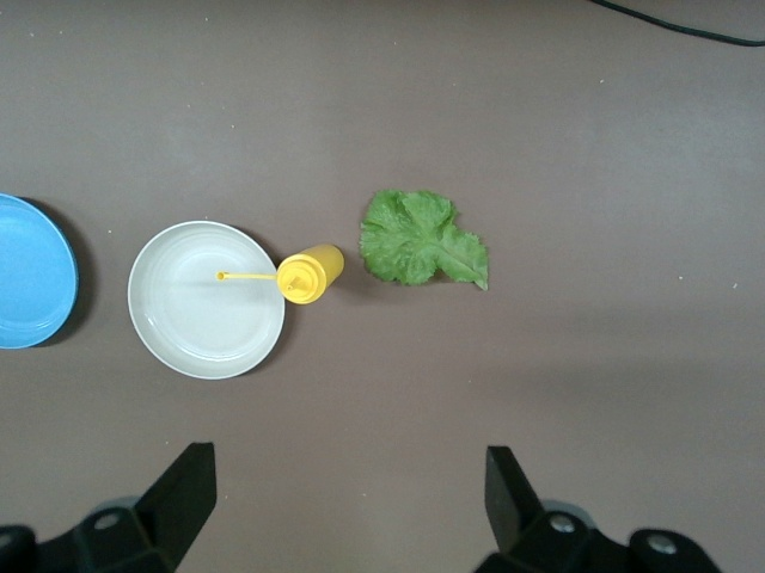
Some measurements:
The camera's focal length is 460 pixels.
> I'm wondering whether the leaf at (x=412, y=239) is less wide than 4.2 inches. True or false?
false
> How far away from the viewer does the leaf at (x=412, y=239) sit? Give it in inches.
21.6
